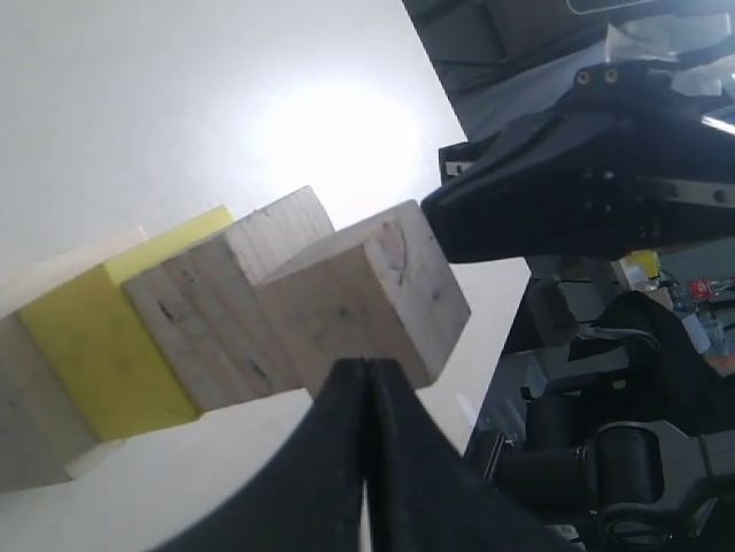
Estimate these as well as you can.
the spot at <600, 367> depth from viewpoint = 1387 mm.
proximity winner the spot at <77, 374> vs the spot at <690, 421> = The spot at <77, 374>.
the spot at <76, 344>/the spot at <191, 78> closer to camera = The spot at <76, 344>.
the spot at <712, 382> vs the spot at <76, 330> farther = The spot at <712, 382>.
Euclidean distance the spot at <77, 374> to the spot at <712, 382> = 1459 mm.
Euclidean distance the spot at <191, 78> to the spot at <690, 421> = 1258 mm.
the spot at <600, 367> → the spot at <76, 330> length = 1388 mm.
